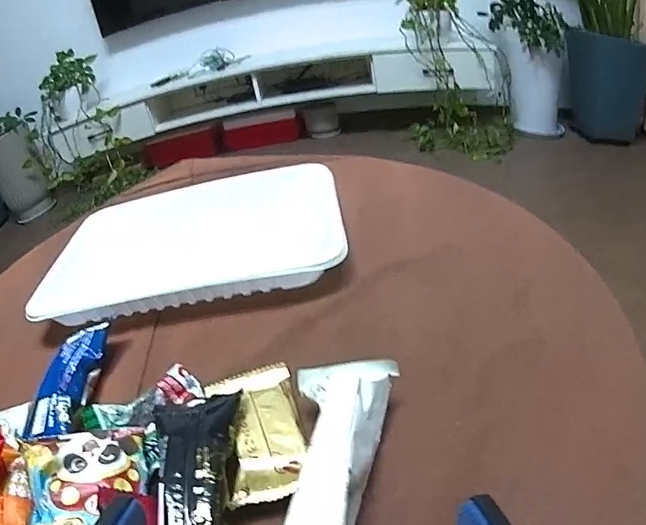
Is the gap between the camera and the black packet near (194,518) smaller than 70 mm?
Nope
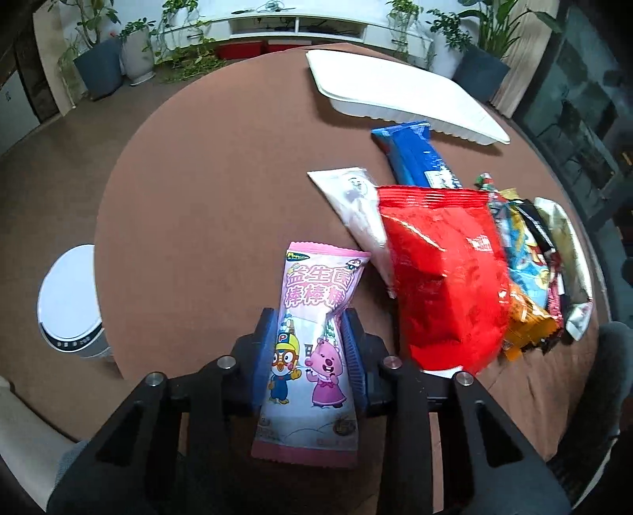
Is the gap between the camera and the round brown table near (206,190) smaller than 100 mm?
Nope
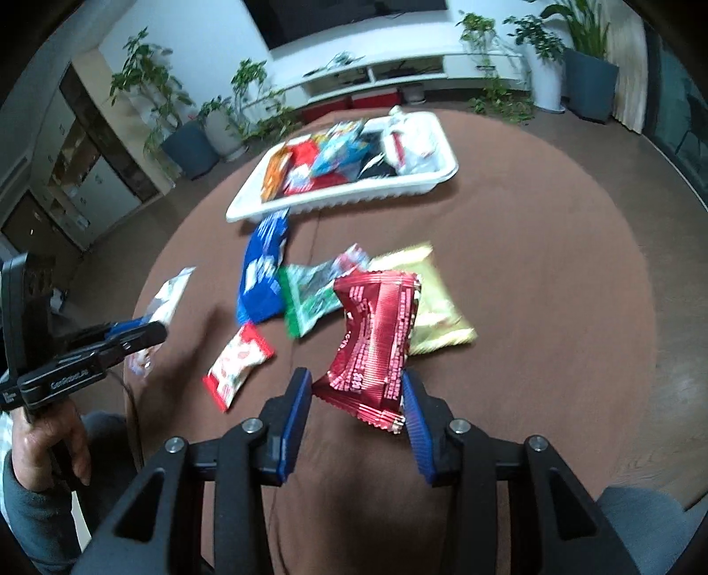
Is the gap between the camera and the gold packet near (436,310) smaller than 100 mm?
Nope
